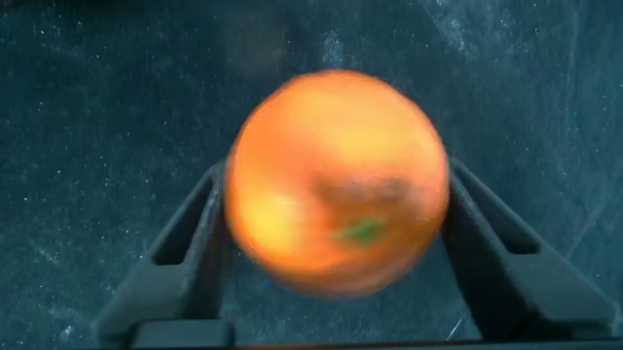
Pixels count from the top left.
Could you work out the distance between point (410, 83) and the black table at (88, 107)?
~15.7 cm
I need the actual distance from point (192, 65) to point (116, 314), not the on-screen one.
~10.4 cm
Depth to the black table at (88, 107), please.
~12.0 cm
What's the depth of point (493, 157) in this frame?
~20.5 cm
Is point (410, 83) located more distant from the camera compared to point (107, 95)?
yes
